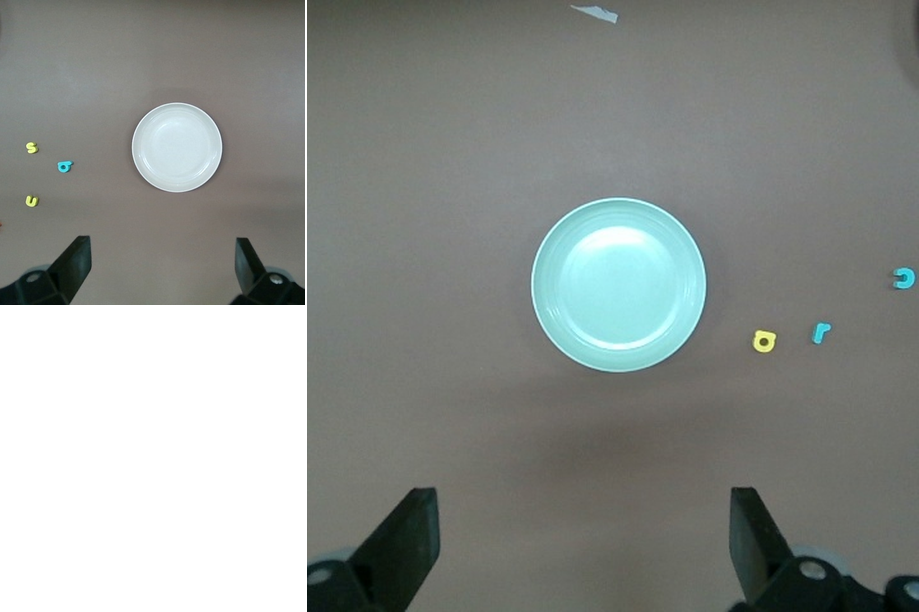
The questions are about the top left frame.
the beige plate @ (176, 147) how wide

about 7.9 in

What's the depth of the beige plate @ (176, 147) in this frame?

about 22.1 in

